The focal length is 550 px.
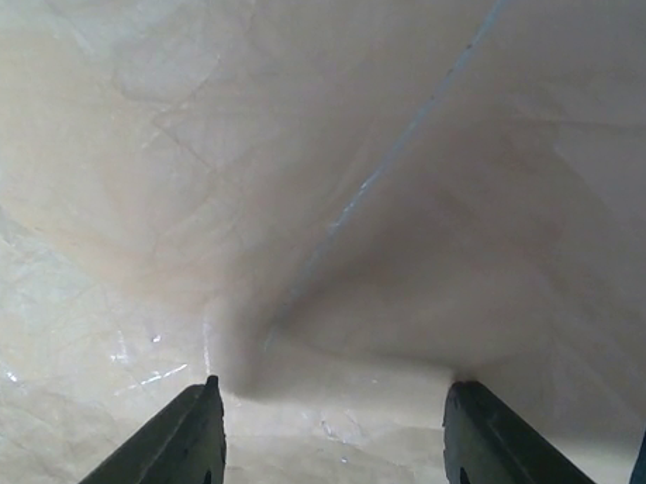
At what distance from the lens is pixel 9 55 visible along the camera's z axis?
0.078 metres

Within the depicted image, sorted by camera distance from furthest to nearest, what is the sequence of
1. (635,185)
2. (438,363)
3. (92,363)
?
1. (92,363)
2. (438,363)
3. (635,185)

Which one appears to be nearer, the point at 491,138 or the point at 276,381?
the point at 491,138

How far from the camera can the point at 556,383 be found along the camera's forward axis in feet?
0.283

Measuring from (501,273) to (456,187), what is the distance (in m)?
0.015

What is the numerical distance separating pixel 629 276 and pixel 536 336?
0.016 m

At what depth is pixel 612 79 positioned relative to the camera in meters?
0.067

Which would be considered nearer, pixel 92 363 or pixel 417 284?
pixel 417 284

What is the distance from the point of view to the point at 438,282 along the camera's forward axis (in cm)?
8.2

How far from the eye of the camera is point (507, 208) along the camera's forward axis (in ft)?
0.246

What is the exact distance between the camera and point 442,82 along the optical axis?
7.2cm

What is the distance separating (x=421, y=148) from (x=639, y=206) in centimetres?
2.9

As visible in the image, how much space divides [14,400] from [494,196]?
113 mm

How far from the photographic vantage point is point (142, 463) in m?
0.065

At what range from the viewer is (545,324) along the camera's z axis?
0.083 meters

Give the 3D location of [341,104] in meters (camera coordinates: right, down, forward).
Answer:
(0.002, -0.019, 0.075)

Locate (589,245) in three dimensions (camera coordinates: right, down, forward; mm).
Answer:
(36, 0, 75)

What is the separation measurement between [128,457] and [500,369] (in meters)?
0.056

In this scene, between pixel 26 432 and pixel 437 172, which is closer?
pixel 437 172

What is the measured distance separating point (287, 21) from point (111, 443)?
0.101m

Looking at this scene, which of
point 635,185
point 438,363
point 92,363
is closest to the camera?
point 635,185

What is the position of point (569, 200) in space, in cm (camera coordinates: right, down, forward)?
(3.3, -0.6, 7.3)

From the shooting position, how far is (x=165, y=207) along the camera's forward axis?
0.086 meters
